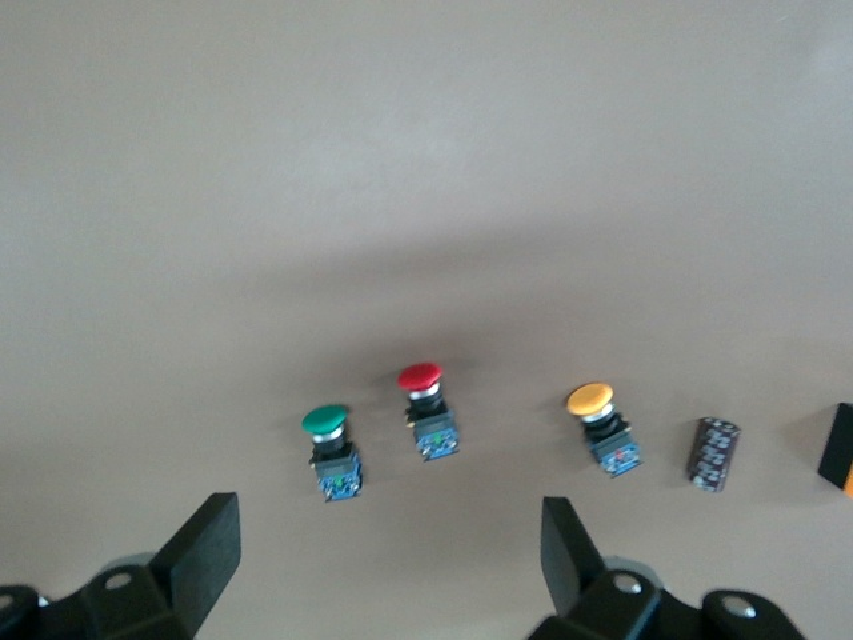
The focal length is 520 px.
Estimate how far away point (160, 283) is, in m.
0.429
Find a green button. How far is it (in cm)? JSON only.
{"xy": [329, 416], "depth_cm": 44.2}
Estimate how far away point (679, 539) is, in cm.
51.1
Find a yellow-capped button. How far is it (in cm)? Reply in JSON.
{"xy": [593, 396], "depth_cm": 44.5}
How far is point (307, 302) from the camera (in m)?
0.439
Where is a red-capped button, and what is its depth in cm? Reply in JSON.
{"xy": [419, 376], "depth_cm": 43.4}
